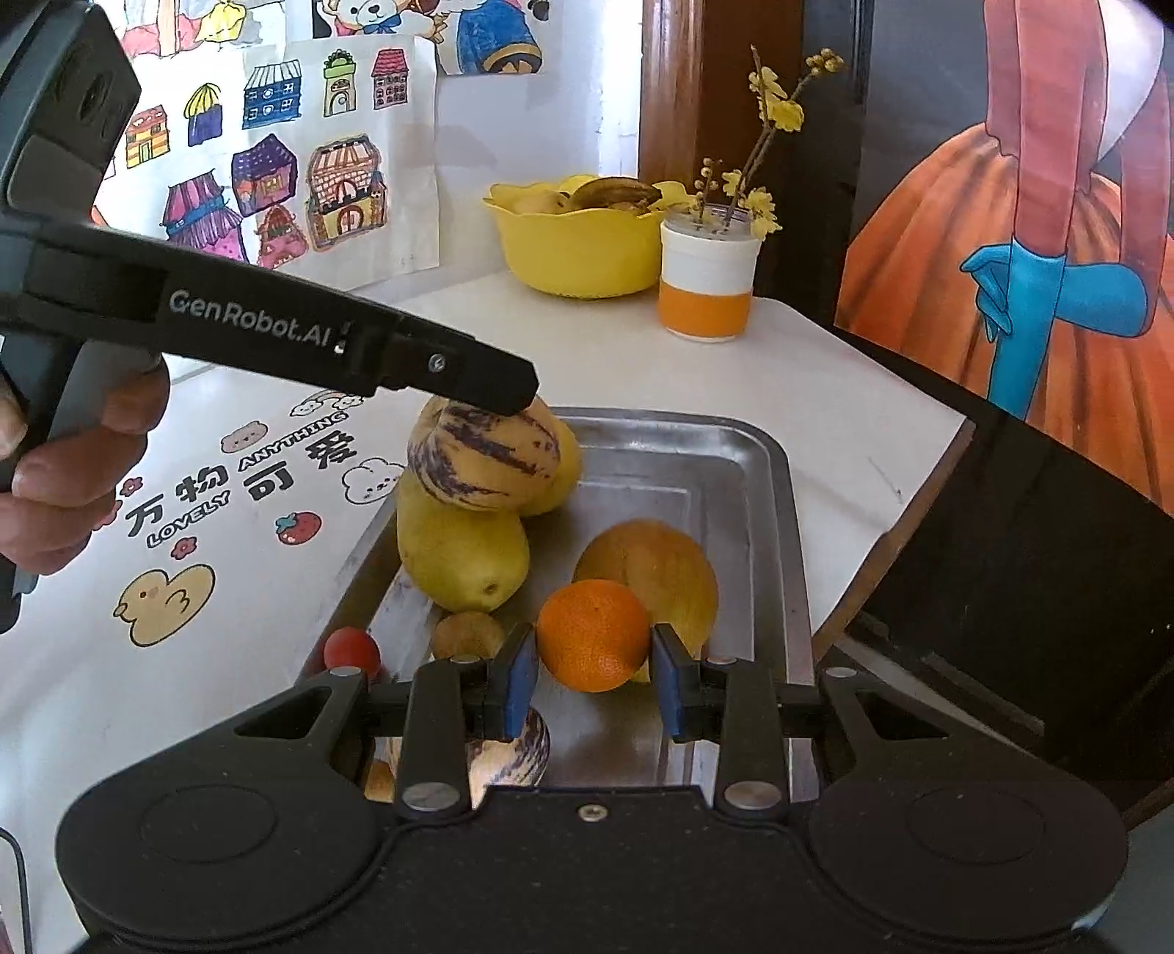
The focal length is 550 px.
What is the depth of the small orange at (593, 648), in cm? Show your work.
Real span ≈ 2.9 cm
Edges: (593, 580), (593, 691)
Apparent span = 691 - 580 = 111 px
Depth = focal length × real span / apparent span = 550 × 2.9 / 111 = 14.4 cm
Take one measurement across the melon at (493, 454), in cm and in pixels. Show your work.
Real span ≈ 5.3 cm
Edges: (407, 454), (559, 454)
Apparent span = 559 - 407 = 152 px
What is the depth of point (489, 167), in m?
0.494
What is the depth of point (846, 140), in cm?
52.8
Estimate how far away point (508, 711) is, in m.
0.098
